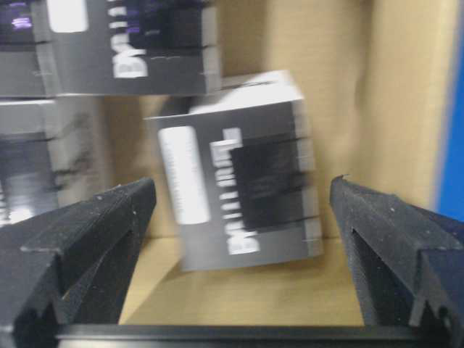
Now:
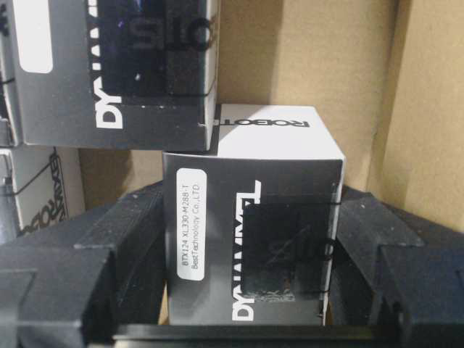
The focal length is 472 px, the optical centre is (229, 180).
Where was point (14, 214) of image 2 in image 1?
[47, 158]
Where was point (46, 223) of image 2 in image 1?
[73, 171]
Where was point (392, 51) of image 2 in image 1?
[366, 17]
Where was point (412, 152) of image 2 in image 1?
[384, 98]
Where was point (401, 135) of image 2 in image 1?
[375, 87]
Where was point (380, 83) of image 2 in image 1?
[358, 46]
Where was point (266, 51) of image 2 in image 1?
[257, 21]
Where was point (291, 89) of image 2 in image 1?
[280, 55]
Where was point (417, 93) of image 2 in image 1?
[386, 46]
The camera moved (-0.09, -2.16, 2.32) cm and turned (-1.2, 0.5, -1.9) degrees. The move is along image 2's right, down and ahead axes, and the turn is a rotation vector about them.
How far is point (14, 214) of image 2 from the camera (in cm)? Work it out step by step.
Match in image 1: (47, 158)
Lens distortion: small
Without the rotation = (47, 158) rotated by (1.2, -0.5, 1.9) degrees = (43, 142)
Shift in y = 142 - 214 = -72 px
Pixels from centre = 142 - 180 = -38 px
Depth = (focal length · move down - pixels from centre · move ahead) / shift = (472 · (-2.16) - (-38) · 2.32) / (-72) = (-1019.52 - (-88.16)) / (-72) = -931.36 / (-72) = 12.9 cm
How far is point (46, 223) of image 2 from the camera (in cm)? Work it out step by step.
Match in image 1: (73, 171)
Lens distortion: small
Without the rotation = (73, 171) rotated by (1.2, -0.5, 1.9) degrees = (69, 156)
Shift in y = 156 - 223 = -67 px
Pixels from centre = 156 - 180 = -24 px
Depth = (focal length · move down - pixels from centre · move ahead) / shift = (472 · (-2.16) - (-24) · 2.32) / (-67) = (-1019.52 - (-55.68)) / (-67) = -963.84 / (-67) = 14.4 cm
